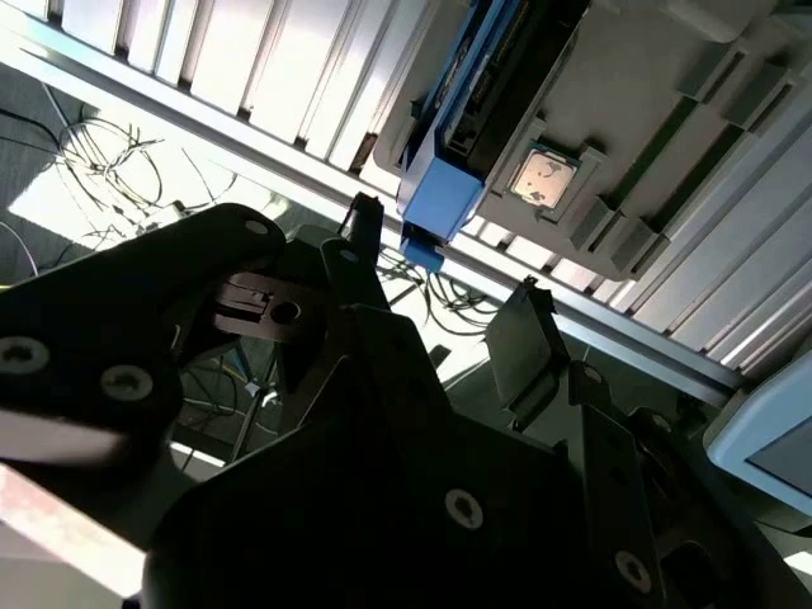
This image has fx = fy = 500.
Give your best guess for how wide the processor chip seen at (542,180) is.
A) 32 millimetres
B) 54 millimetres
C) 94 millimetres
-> A
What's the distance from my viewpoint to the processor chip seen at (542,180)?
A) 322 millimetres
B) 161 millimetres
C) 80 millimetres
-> A
